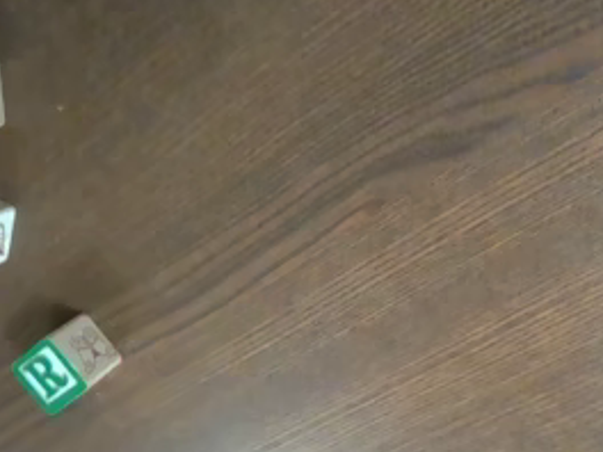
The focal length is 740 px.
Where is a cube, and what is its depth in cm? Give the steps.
Position in the image: (71, 359)
Endpoints: (30, 394), (103, 333)
Span in pixels = √((103 - 30)² + (394 - 333)²) = 95 px
True span ≈ 4.3 cm
Distance = focal length · true span / span in pixels = 740 · 4.3 / 95 = 33.5 cm
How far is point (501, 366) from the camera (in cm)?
32.1
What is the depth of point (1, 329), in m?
0.376
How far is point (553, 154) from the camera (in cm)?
28.8
